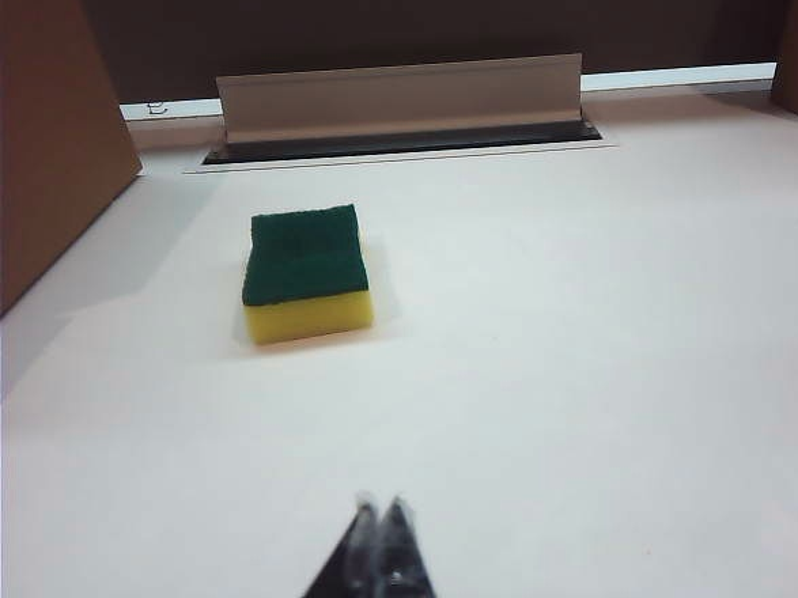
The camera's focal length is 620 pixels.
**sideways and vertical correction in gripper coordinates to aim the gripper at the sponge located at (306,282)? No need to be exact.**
7 cm left, 11 cm down

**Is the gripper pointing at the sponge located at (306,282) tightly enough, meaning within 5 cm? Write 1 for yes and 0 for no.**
0

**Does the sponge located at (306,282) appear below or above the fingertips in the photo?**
above

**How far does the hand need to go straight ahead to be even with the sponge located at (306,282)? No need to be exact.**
23 cm

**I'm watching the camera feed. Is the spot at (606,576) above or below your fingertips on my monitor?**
below

